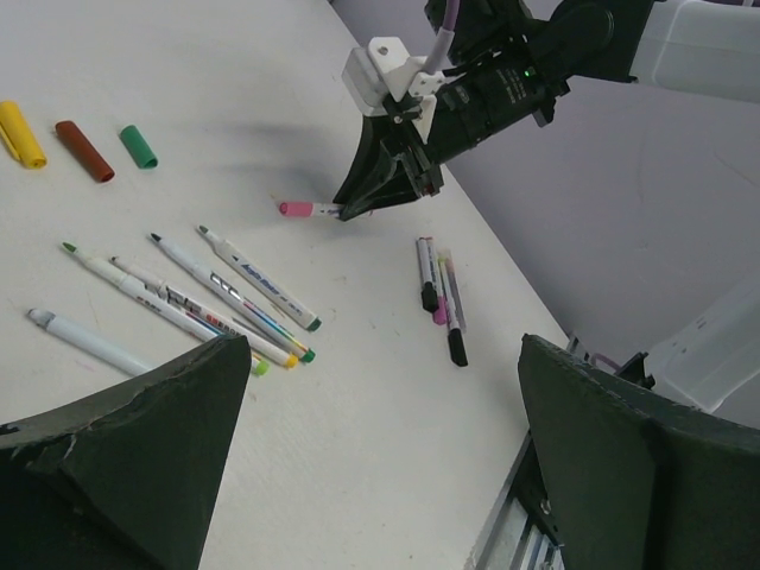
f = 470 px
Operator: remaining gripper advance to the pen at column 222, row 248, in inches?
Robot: 5.9 in
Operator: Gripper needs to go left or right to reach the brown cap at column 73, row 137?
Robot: left
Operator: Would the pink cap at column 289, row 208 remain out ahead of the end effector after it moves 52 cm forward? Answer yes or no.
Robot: no
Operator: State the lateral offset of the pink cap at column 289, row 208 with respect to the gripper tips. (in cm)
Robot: left: 8.3 cm
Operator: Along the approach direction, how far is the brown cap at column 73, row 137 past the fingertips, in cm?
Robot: 17.4 cm
